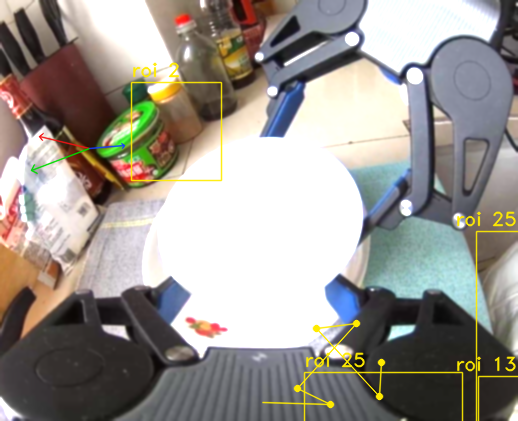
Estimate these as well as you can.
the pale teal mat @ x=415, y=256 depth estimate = 19.7 centimeters.
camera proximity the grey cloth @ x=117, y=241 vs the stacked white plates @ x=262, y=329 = The stacked white plates.
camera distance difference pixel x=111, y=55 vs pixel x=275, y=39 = 19.0 centimeters.
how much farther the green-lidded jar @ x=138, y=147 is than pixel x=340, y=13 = 20.0 centimeters.
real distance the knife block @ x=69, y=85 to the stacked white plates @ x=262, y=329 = 40.9 centimeters.
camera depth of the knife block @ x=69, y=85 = 29.9 centimeters.
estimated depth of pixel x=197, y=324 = 17.8 centimeters.
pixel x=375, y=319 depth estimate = 7.6 centimeters.
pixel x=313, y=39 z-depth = 13.3 centimeters.
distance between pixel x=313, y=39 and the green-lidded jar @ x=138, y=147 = 25.5 centimeters.
